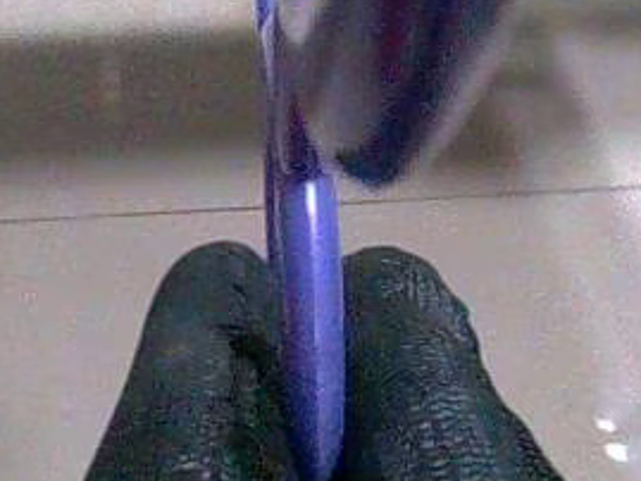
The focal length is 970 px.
Operator: From the camera, how far is the point at (270, 386) (cm)?
Robot: 6.9 cm
Operator: Estimate the camera's range to the point at (453, 379). Measure in cm.
Robot: 7.0 cm
Operator: Estimate, in the real 3D scene, the distance from the point at (387, 379) to the point at (270, 386). Measure in cm.
Robot: 0.8 cm
